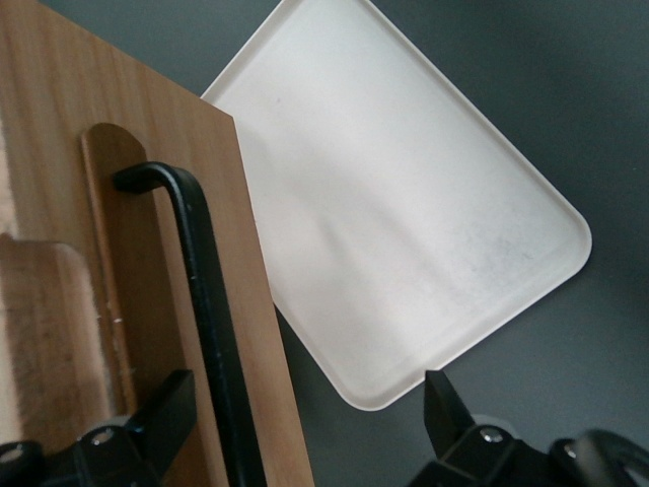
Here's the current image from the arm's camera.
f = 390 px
Find out if the handle at (209, 304) is farther than 180 millimeters from the camera
Return a boolean.

false

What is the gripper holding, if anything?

Nothing, its fingers are open

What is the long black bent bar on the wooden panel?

A handle

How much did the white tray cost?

I can't tell the tray's price from the photo.

